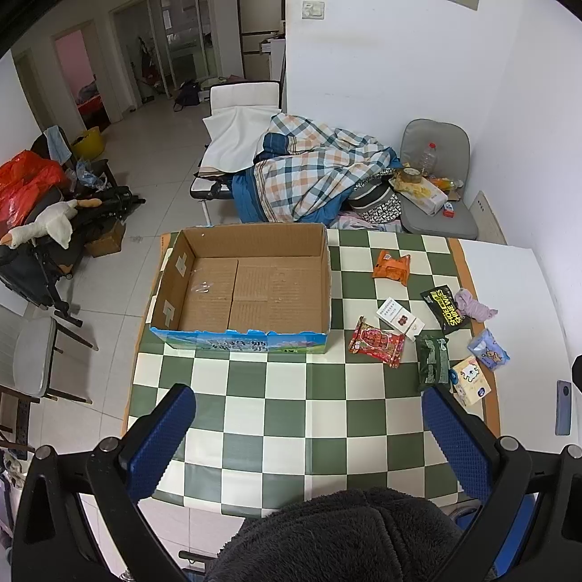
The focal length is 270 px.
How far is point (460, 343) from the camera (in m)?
0.572
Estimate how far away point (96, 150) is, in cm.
224.8
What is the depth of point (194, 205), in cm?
177.5
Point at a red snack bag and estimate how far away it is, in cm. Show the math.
Pixel: (384, 346)
Edge pixels: (353, 333), (402, 353)
Span in pixels = √((402 - 353)² + (353 - 333)²) = 53 px
Actual span ≈ 11.1 cm
Depth = focal length · actual span / span in pixels = 270 · 11.1 / 53 = 56.5 cm
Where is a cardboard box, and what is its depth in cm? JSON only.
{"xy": [108, 243], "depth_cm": 152.9}
